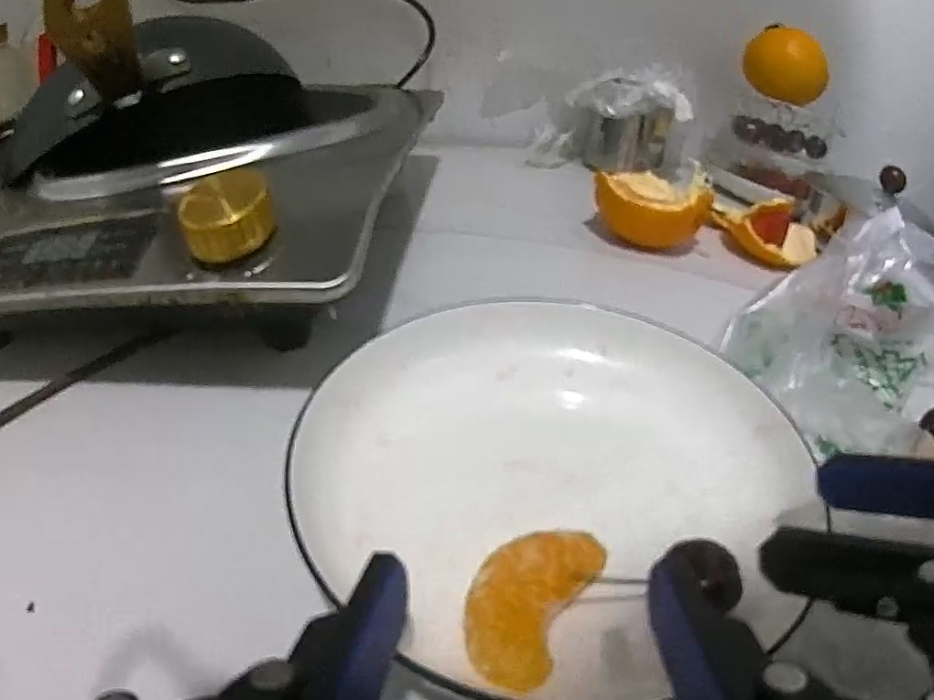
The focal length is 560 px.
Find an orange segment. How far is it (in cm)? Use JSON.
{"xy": [527, 612], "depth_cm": 14.7}
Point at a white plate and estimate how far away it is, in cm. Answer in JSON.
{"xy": [555, 425], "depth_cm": 23.0}
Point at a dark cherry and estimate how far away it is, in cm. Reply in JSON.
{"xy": [715, 571], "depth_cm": 15.7}
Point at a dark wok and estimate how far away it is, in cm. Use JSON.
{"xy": [194, 125], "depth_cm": 27.3}
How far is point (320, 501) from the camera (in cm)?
16.6
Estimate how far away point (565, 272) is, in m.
0.357
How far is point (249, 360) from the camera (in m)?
0.254
